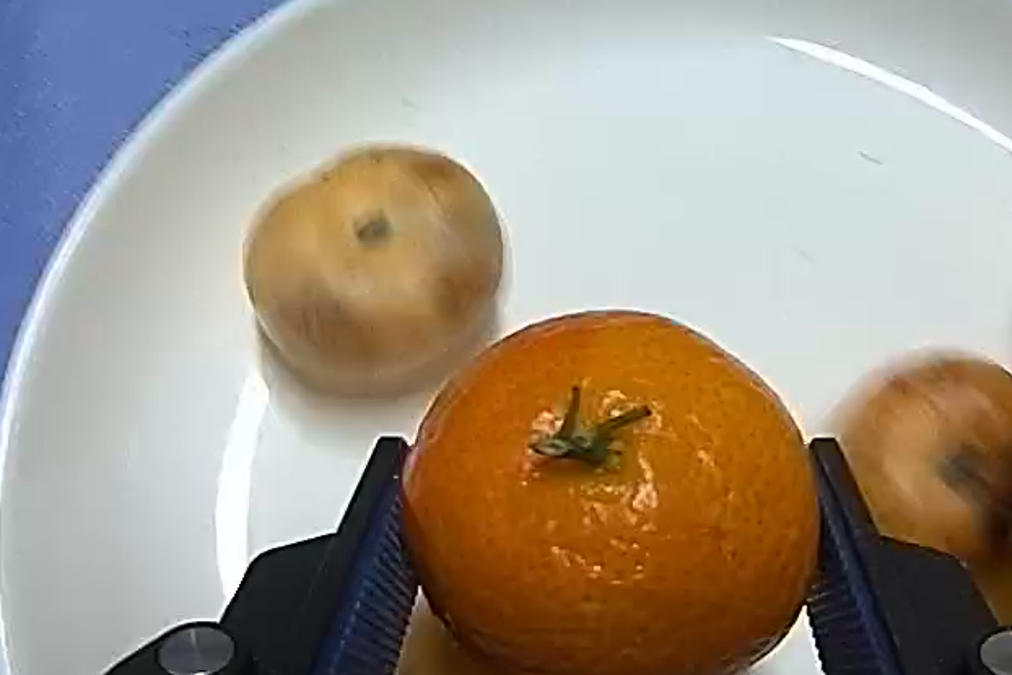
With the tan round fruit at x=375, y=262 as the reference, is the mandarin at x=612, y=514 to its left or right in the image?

right

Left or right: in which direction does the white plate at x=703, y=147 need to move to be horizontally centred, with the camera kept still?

left

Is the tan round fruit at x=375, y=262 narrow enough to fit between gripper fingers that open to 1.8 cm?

no

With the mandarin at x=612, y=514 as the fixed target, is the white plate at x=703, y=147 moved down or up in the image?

down

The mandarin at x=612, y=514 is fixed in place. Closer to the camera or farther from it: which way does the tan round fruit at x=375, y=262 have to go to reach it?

closer

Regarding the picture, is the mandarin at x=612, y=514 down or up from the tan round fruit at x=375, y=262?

down

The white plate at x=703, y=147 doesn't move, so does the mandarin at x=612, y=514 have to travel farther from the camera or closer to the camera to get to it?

farther

